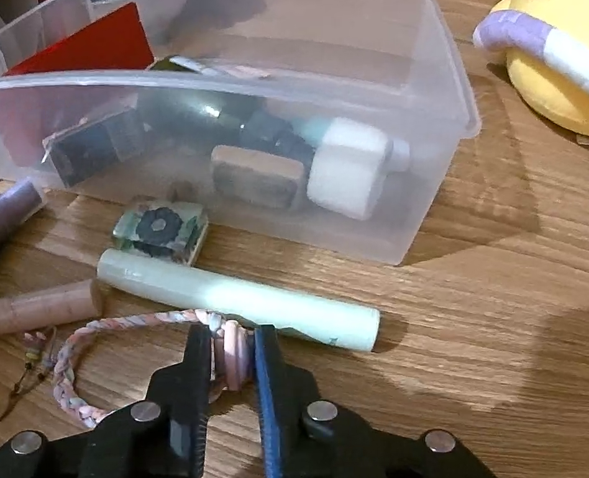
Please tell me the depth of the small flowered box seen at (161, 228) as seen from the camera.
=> 15.0 cm
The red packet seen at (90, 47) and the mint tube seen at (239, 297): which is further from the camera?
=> The red packet
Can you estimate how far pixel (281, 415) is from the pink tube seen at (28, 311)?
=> 11.2 cm
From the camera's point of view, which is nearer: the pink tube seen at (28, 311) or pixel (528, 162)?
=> The pink tube seen at (28, 311)
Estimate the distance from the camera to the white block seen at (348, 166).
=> 12.2 cm
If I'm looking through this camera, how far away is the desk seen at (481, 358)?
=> 13.2 cm
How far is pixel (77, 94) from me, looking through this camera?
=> 11.8 cm
